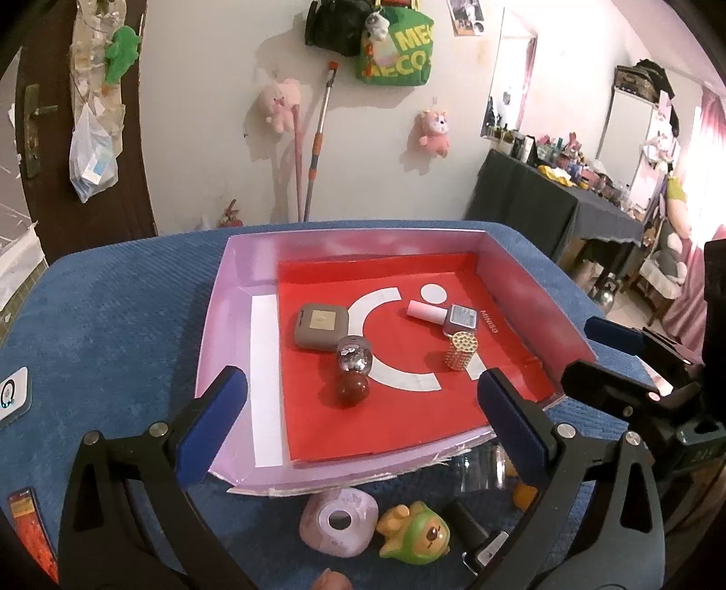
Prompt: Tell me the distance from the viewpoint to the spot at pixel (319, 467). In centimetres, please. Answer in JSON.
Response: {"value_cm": 16.8}

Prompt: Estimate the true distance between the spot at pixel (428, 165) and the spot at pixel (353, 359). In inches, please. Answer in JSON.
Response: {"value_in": 55.0}

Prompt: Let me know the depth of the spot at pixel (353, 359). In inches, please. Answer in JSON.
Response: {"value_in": 8.6}

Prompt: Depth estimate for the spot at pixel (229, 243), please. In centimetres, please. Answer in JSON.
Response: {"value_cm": 25.3}

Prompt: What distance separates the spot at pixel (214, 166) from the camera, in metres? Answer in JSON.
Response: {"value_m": 1.090}

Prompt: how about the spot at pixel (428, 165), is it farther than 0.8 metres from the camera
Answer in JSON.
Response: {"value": true}

